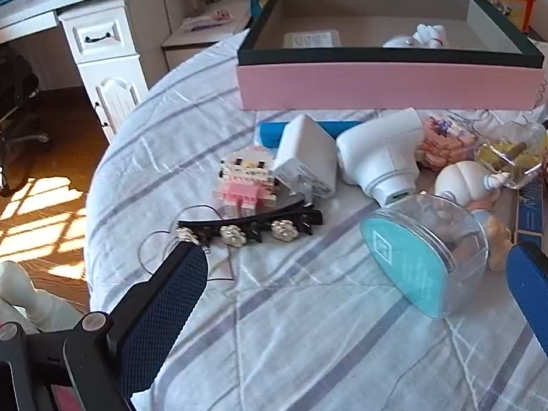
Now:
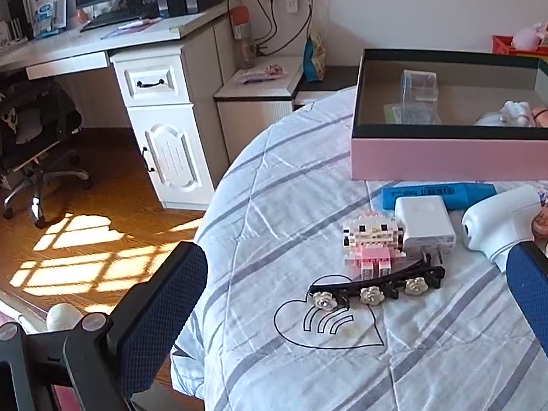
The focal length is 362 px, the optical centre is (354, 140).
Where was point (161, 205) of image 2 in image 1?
hidden
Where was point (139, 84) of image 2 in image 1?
[87, 39]
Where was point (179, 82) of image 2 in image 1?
[124, 34]
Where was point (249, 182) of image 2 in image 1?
[146, 118]
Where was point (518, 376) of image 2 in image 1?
[380, 330]
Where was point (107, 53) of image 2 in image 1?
[56, 12]
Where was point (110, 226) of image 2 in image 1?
[69, 186]
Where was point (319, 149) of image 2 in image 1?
[218, 82]
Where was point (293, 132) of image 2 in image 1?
[199, 67]
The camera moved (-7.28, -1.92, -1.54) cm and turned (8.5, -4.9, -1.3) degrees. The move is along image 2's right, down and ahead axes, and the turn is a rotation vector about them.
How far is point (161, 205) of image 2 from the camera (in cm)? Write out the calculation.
Match in image 1: hidden, so can't triangulate
Estimated depth ≈ 137.3 cm
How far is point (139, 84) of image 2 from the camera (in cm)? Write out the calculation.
Match in image 1: (87, 39)
Lens distortion: too large to triangulate
Estimated depth ≈ 106.0 cm
